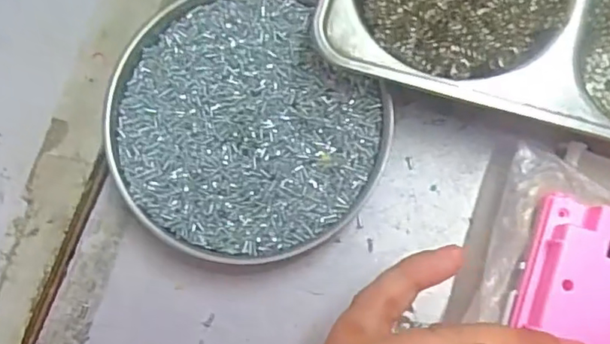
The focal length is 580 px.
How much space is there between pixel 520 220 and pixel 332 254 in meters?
0.089

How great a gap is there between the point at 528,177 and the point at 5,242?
9.86 inches

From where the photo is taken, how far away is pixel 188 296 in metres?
0.287

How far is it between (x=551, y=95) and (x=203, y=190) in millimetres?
165

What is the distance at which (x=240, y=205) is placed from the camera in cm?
28.1

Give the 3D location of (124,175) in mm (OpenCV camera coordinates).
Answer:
(-87, 2, 274)

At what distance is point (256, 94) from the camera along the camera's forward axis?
0.288m

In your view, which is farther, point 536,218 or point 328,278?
point 328,278

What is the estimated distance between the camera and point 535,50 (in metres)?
0.256

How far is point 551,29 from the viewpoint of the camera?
25.7 cm

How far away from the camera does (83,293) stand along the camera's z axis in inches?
11.41

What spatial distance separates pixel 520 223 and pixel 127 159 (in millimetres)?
182

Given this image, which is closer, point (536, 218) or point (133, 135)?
point (536, 218)

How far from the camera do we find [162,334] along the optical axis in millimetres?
284

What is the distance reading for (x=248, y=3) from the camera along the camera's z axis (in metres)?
0.290

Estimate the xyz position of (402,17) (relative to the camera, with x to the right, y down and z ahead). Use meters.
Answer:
(0.044, -0.070, 0.262)

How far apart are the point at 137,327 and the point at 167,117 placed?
0.106 metres

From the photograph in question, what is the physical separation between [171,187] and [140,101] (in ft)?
0.154

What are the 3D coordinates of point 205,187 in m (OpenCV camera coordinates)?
(-0.048, 0.007, 0.279)

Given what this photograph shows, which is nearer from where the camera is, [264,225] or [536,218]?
[536,218]

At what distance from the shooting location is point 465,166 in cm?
29.2
